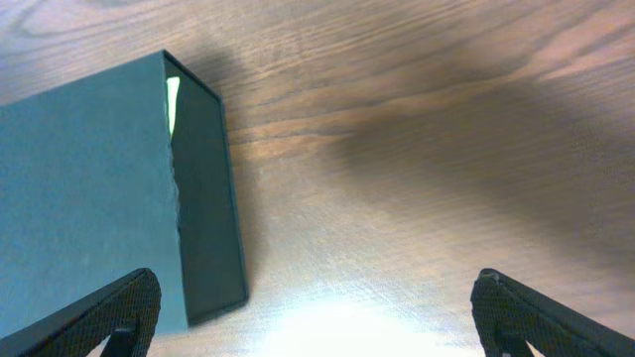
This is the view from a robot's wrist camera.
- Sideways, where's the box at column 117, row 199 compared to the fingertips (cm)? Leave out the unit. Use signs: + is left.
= +12.7
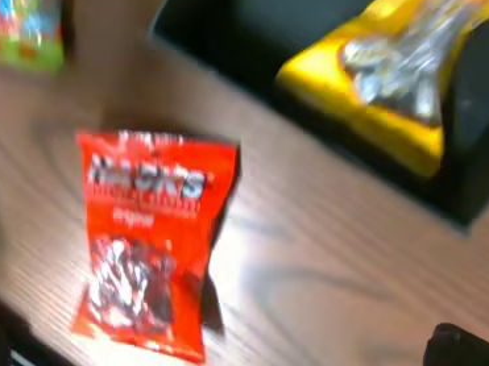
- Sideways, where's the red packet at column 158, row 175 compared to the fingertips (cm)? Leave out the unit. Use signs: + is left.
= +4.1
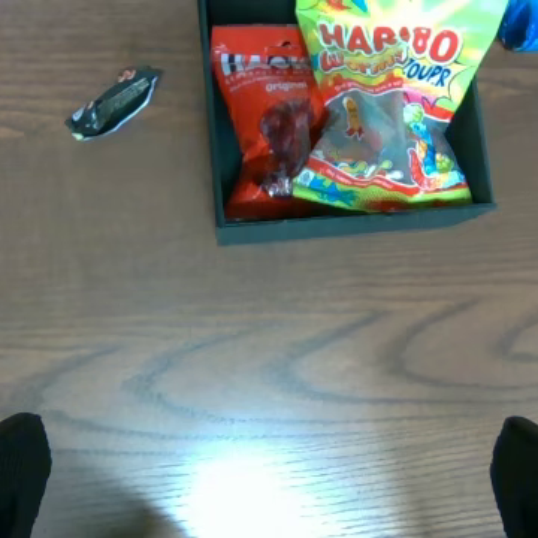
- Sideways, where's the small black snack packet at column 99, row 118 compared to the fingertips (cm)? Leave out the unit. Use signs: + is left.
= +13.4
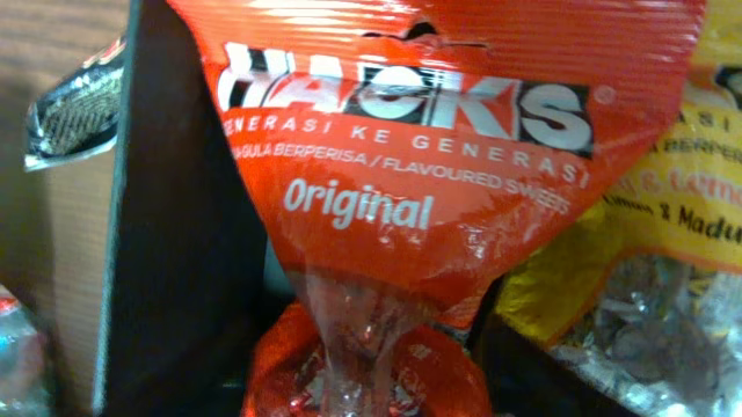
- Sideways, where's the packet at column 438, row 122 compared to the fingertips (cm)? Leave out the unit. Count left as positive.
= -1.5
